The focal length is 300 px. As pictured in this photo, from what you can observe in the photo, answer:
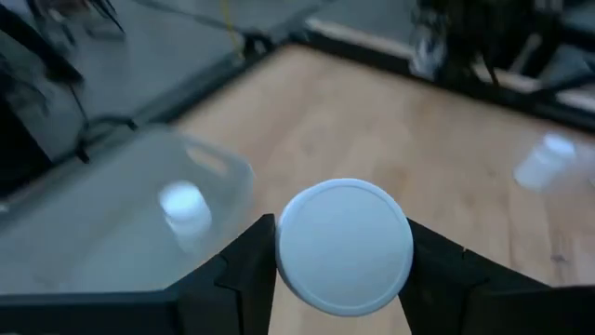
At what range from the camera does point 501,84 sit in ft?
2.17

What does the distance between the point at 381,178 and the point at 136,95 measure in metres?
2.23

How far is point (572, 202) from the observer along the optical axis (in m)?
0.44

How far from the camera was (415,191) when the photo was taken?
426 millimetres

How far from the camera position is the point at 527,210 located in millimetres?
419

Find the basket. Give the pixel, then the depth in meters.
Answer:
[122,214], 0.343 meters

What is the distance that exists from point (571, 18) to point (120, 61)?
283.6 centimetres

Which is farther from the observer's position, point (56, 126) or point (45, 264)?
point (56, 126)

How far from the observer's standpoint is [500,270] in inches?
2.51

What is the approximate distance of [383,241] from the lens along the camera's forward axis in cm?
8.0

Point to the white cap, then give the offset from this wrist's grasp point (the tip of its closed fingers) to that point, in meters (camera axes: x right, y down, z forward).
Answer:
[346,244], offset (0.002, 0.000, -0.031)

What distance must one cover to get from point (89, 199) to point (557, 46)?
128.2cm

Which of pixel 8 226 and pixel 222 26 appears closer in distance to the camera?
pixel 8 226

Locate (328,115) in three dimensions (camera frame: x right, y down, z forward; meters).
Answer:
(0.051, -0.098, 0.540)

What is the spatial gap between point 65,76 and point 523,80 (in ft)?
8.12

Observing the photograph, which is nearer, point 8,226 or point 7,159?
point 8,226

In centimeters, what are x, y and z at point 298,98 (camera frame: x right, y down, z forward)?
(-0.2, -13.7, 57.1)

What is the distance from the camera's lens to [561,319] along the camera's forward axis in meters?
0.04

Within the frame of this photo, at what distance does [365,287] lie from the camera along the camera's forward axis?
77mm
